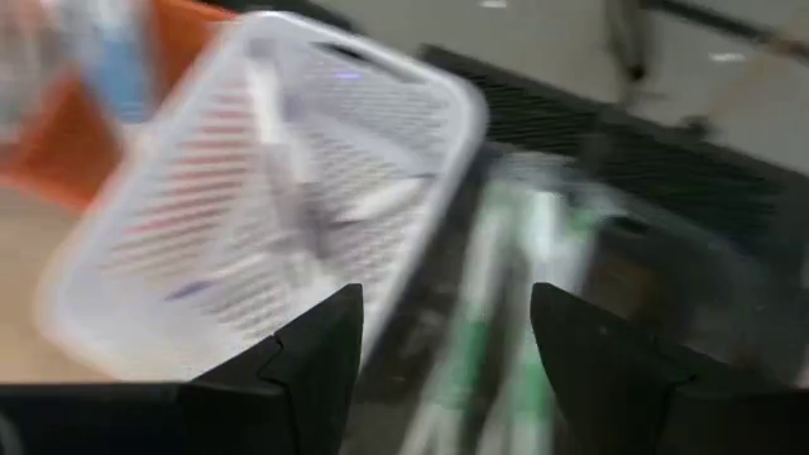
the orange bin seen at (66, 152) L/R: left
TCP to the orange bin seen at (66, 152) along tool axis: 18.2 cm
